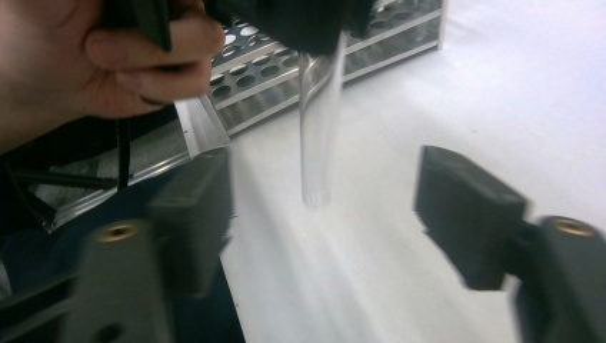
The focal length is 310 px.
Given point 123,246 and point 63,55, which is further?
point 63,55

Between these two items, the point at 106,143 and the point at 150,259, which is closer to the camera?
the point at 150,259

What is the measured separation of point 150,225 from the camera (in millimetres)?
71

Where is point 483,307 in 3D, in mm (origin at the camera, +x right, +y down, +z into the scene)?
(94, 71, 159)

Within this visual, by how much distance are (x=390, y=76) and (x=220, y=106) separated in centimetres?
16.7

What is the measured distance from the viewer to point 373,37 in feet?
0.926

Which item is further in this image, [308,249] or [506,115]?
[506,115]

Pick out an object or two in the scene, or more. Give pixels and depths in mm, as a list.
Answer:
- metal rack (272, 67): 284 mm

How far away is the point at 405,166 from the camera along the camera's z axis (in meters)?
0.230

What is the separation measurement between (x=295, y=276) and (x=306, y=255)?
0.051 ft

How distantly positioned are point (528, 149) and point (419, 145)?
0.238ft

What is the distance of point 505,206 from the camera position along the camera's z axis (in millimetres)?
70

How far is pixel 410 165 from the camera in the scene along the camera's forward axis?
23.0 centimetres

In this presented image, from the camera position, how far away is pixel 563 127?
8.79 inches

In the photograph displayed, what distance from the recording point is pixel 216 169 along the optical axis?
0.290ft

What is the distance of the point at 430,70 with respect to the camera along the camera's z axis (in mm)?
299

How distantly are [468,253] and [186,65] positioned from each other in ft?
0.514

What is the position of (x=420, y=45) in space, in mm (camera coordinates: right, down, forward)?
(118, -126, 309)
